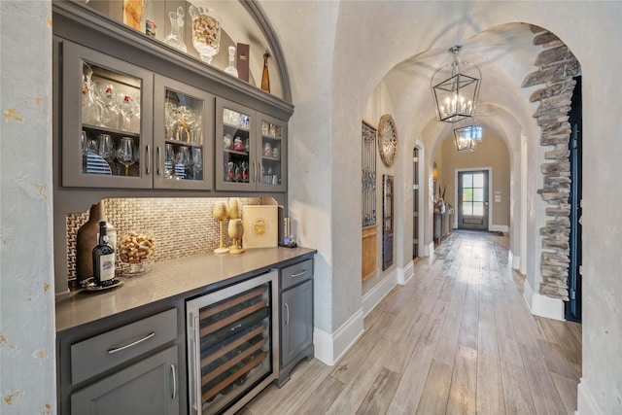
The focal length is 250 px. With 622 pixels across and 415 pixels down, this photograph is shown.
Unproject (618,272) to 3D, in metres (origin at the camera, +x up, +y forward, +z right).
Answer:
(-0.30, 1.12, 1.41)

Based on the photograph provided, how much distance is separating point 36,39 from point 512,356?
10.8 ft

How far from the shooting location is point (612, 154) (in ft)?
3.80

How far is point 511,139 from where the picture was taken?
500cm

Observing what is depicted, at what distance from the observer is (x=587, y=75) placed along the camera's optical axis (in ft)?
4.46

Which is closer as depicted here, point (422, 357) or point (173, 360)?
point (173, 360)

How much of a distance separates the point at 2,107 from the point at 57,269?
69 cm

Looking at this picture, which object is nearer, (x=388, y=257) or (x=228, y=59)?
(x=228, y=59)

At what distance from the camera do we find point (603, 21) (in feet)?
3.93

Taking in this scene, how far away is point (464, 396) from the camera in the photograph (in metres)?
1.62

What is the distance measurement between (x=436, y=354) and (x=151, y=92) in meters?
2.74

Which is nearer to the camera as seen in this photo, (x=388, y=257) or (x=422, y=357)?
(x=422, y=357)

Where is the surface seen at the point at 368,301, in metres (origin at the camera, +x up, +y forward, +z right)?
(-1.10, 2.85, 0.67)

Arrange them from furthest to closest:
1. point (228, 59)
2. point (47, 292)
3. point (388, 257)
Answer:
point (388, 257)
point (228, 59)
point (47, 292)

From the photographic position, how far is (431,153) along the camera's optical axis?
5.70m

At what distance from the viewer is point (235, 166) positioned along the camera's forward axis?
173 centimetres

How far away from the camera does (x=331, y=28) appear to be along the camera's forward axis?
1.71 m

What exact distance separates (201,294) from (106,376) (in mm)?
430

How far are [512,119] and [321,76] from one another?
4.47 m

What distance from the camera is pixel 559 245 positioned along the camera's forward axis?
262 cm

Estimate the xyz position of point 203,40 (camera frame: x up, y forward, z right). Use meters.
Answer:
(1.08, 1.58, -0.69)

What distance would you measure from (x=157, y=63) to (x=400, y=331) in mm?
2825

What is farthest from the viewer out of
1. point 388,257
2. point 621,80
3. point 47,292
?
point 388,257
